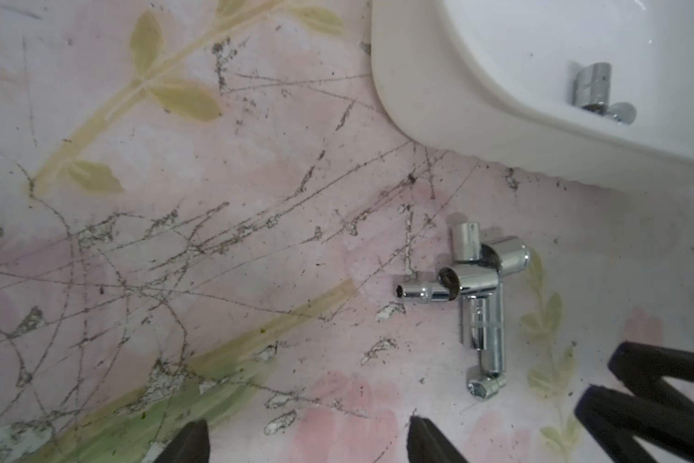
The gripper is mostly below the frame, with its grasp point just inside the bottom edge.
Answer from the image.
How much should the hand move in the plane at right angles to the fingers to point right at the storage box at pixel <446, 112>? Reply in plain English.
57 millimetres to the right and 82 millimetres up in the tool frame.
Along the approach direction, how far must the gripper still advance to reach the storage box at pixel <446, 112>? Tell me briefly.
78 millimetres or so.
